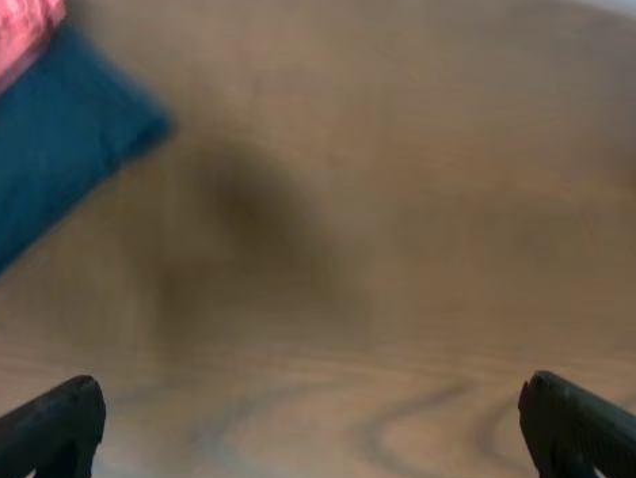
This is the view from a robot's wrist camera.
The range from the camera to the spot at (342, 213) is 37 centimetres.
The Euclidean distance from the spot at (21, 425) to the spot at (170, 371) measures 24 centimetres.
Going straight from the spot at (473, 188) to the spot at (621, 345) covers 20 centimetres.
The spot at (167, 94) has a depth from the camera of 36 centimetres.
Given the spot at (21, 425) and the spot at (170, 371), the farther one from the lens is the spot at (170, 371).
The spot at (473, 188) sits 42 centimetres from the camera.
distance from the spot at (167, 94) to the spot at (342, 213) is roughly 18 centimetres
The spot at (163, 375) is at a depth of 29 centimetres.
